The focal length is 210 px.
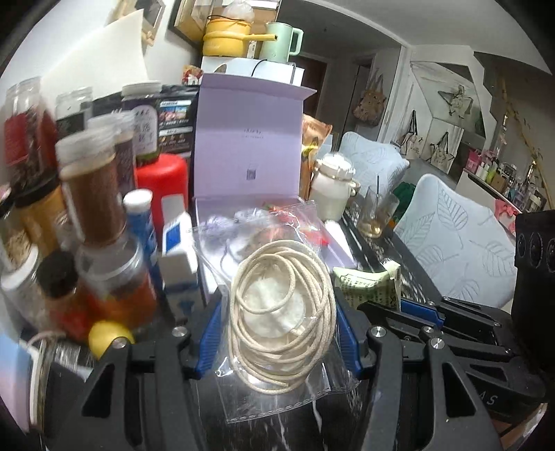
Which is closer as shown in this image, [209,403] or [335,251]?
[209,403]

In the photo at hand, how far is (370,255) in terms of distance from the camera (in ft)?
1.439

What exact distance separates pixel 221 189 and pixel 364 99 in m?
2.332

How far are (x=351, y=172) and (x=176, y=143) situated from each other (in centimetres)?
36.0

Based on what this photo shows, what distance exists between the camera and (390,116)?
1.588m

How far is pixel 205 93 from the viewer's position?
32.3 cm

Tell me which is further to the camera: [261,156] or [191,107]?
[261,156]

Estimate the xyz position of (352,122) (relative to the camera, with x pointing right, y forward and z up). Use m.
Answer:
(1.108, 2.649, 1.635)

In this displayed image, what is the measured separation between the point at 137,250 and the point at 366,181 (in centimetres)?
79.9

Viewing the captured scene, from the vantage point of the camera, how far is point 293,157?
1.422ft

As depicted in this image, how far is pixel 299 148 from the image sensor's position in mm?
432

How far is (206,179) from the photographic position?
0.377 metres

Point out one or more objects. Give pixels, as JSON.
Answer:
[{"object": "jars", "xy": [93, 194]}, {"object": "clear zip bag", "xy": [278, 347]}]

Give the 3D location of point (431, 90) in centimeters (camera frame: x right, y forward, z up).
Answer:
(165.7, 141.7, 154.0)

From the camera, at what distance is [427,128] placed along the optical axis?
1697 millimetres

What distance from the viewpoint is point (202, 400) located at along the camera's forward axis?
16.6 cm

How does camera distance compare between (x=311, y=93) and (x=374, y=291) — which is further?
(x=311, y=93)

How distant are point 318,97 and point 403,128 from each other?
222.7 centimetres
